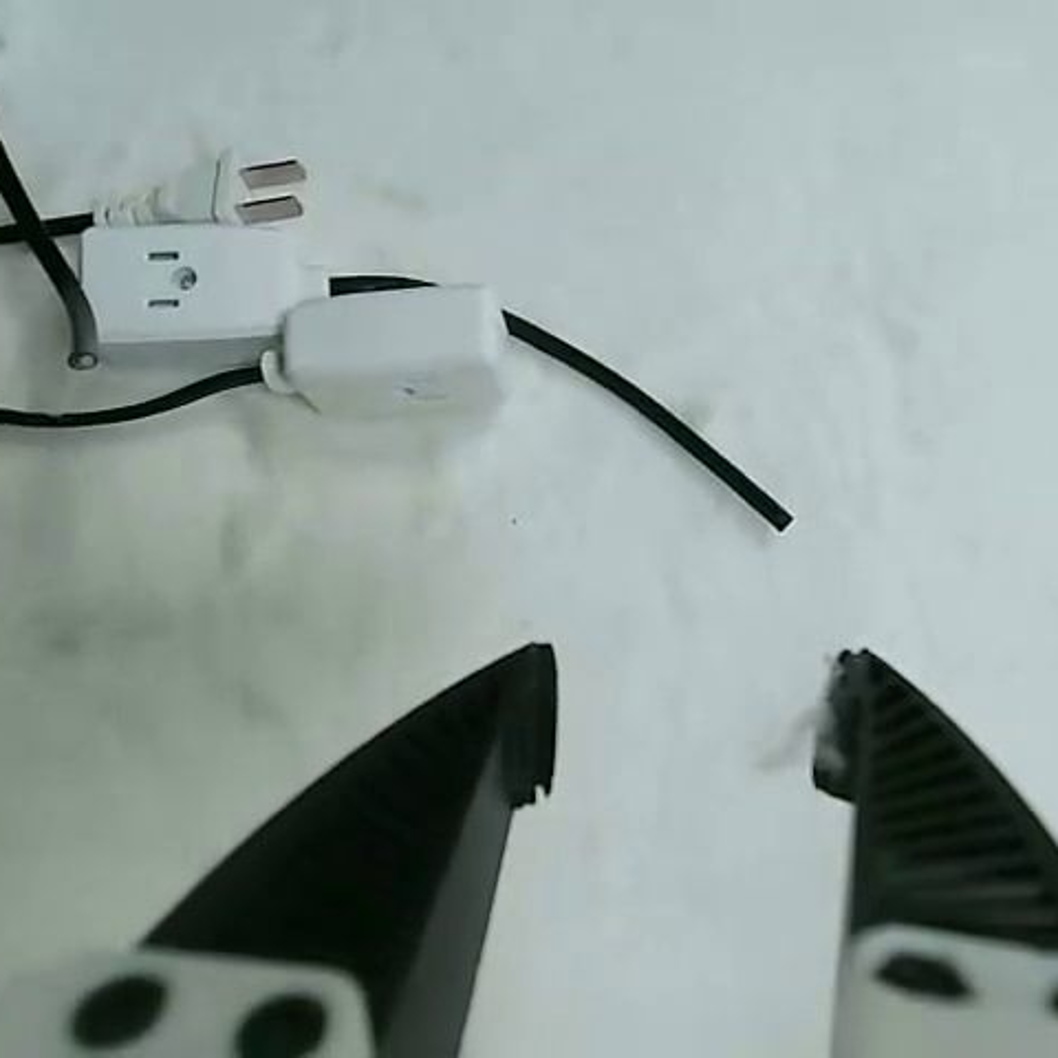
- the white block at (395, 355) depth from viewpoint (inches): 9
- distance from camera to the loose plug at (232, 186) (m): 0.23
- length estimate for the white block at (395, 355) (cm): 6
